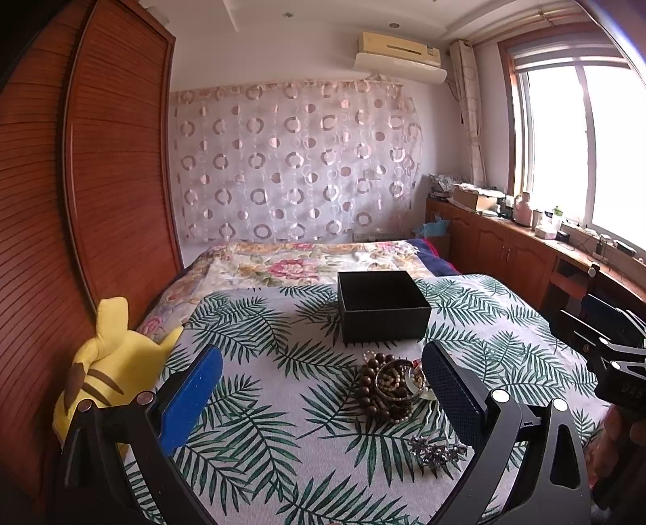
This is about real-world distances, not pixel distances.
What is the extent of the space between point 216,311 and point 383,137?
2.15m

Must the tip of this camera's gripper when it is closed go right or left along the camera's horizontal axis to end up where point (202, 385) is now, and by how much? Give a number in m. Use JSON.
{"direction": "left", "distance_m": 0.049}

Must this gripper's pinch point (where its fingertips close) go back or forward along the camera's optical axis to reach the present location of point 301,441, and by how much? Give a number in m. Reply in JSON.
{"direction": "forward", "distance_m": 0.080}

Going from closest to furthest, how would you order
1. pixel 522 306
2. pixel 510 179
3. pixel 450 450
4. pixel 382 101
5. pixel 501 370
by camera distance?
1. pixel 450 450
2. pixel 501 370
3. pixel 522 306
4. pixel 510 179
5. pixel 382 101

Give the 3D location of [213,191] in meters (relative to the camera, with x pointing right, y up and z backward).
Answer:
(-0.971, 0.746, -1.978)

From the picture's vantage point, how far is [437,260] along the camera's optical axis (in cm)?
133.7

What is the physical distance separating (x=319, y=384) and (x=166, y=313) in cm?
75.2

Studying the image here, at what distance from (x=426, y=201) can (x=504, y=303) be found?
2087 millimetres

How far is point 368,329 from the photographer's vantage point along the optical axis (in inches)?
13.24

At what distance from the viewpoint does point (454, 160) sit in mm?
2090

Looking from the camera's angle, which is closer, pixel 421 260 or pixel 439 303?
pixel 439 303

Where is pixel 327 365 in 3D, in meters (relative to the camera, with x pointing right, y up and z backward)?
(0.007, -0.119, -0.312)

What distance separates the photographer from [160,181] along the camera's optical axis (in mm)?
1010

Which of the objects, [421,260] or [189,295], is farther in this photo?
[421,260]

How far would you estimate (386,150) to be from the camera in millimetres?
1999

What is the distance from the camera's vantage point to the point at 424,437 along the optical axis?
0.665 feet

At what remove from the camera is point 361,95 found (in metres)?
1.77

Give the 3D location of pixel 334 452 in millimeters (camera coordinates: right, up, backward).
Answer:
(11, -173, -198)

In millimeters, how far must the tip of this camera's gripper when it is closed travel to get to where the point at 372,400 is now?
169

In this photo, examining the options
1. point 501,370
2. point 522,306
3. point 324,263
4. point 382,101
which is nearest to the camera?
point 501,370

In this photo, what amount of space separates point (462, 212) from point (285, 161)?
5.045 ft

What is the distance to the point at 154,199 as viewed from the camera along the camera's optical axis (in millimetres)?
980

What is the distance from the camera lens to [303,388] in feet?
0.91

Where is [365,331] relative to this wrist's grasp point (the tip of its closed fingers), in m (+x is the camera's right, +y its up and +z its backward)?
(0.060, -0.044, -0.207)

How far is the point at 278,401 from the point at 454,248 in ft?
6.67

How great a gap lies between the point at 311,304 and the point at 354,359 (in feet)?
0.52

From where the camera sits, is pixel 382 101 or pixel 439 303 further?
pixel 382 101
